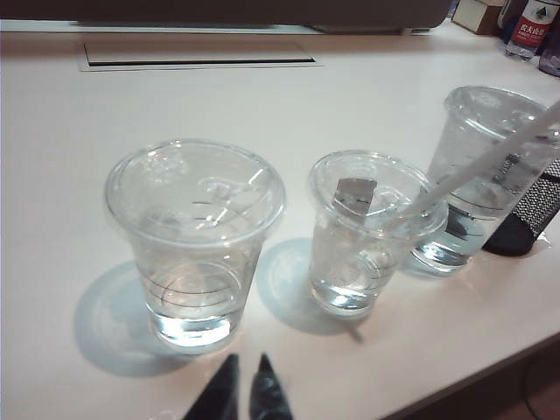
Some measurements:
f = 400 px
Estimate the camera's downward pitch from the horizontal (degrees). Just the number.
41
